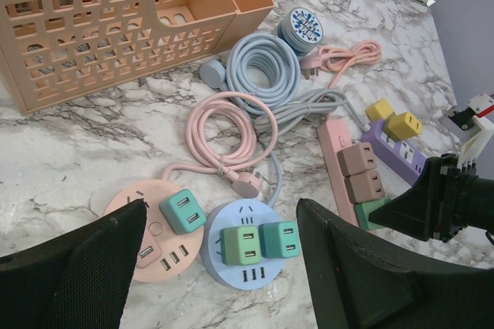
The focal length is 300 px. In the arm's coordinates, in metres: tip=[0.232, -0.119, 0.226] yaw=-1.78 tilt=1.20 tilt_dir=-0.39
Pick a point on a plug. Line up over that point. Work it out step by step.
Plug: pixel (181, 210)
Going straight down, the gripper lands at: (146, 233)
Error right in the image ≈ 0.019 m
Error up in the image ≈ 0.017 m
Image right, in the arm's axes = (cos(yaw), sin(yaw)) = (cos(-1.78), sin(-1.78)) = (-0.208, -0.978)
Image up, in the arm's axes = (-sin(yaw), cos(yaw)) = (0.978, -0.208)
Move = error right · image right + error up · image up = 0.019 · (-0.208, -0.978) + 0.017 · (0.978, -0.208) = (0.013, -0.022) m
Goal = tip + move = (0.232, -0.119) + (0.013, -0.022) = (0.245, -0.141) m
Distance to move = √(0.013² + (-0.022)²) = 0.026 m
Lined up to begin with (within 0.02 m)? 0.026 ≥ 0.02, so no
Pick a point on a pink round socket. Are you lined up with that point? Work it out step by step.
Pink round socket: pixel (179, 246)
Going straight down, the gripper lands at: (146, 233)
Error right in the image ≈ 0.031 m
Error up in the image ≈ -0.014 m
Image right, in the arm's axes = (cos(yaw), sin(yaw)) = (cos(-1.78), sin(-1.78)) = (-0.208, -0.978)
Image up, in the arm's axes = (-sin(yaw), cos(yaw)) = (0.978, -0.208)
Move = error right · image right + error up · image up = 0.031 · (-0.208, -0.978) + (-0.014) · (0.978, -0.208) = (-0.020, -0.027) m
Goal = tip + move = (0.232, -0.119) + (-0.020, -0.027) = (0.212, -0.146) m
Distance to move = √((-0.020)² + (-0.027)²) = 0.034 m
Lined up (within 0.02 m)? 0.034 ≥ 0.02, so no
